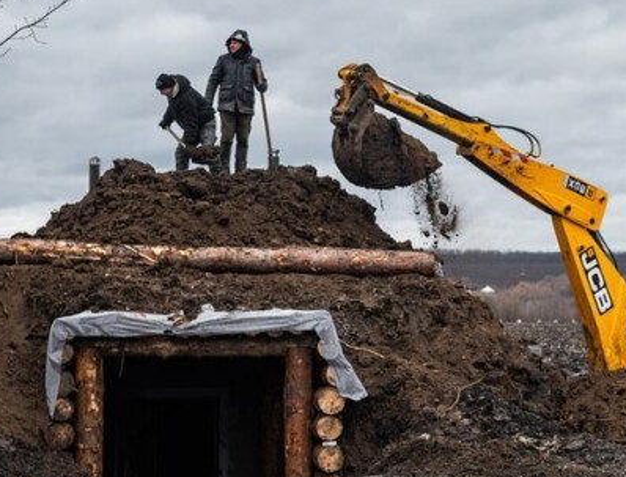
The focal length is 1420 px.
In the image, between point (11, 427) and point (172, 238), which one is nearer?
point (11, 427)

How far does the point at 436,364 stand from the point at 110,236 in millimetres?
3851

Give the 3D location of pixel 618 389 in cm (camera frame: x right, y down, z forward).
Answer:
(312, 154, 1436)

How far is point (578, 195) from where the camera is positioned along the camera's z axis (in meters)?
16.1

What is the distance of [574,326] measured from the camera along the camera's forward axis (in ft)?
164

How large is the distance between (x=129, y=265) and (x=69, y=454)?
7.98ft

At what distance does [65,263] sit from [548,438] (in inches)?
205

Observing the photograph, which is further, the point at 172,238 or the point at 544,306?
the point at 544,306

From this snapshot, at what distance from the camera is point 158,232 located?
51.1 feet

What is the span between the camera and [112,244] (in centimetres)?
1511

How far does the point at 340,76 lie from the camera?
15647 millimetres

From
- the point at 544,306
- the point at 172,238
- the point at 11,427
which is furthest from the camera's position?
the point at 544,306

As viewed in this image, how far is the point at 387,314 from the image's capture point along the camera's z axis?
585 inches

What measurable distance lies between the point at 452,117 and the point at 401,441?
411cm

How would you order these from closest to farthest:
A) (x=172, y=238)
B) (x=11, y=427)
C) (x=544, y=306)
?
(x=11, y=427) → (x=172, y=238) → (x=544, y=306)

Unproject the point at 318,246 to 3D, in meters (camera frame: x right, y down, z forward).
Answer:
(0.06, 0.09, 15.95)

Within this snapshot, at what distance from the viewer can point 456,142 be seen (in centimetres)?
1580

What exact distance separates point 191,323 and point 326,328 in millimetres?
1294

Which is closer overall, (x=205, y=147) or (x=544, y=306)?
(x=205, y=147)

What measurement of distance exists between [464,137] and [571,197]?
1.45m

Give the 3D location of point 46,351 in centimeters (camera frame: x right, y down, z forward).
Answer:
(-254, 108, 1365)

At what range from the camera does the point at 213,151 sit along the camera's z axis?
1820 centimetres

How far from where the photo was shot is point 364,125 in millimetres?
15656
